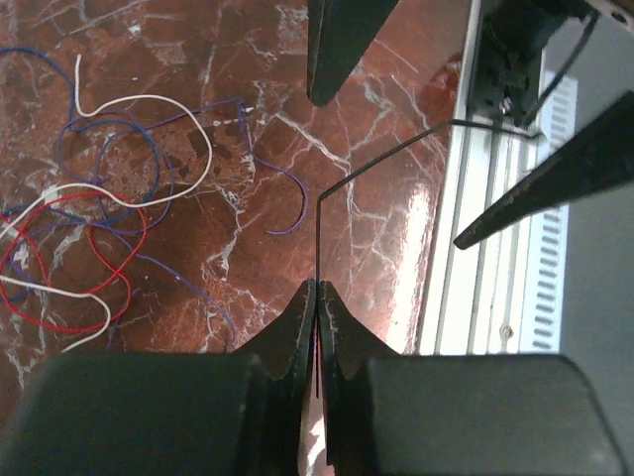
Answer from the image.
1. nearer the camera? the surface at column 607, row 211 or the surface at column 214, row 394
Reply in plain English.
The surface at column 214, row 394 is nearer.
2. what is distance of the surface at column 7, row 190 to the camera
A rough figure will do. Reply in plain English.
The depth is 31 centimetres.
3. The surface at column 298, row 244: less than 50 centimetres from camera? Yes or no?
Yes.
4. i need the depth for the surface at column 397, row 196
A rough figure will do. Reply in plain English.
About 35 centimetres from the camera.
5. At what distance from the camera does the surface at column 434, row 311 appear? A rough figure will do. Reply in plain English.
That's 33 centimetres.
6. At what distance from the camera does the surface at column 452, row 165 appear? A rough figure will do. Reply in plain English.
The surface at column 452, row 165 sits about 37 centimetres away.
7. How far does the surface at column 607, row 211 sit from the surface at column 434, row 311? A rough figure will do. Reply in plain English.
About 21 centimetres, straight-line.
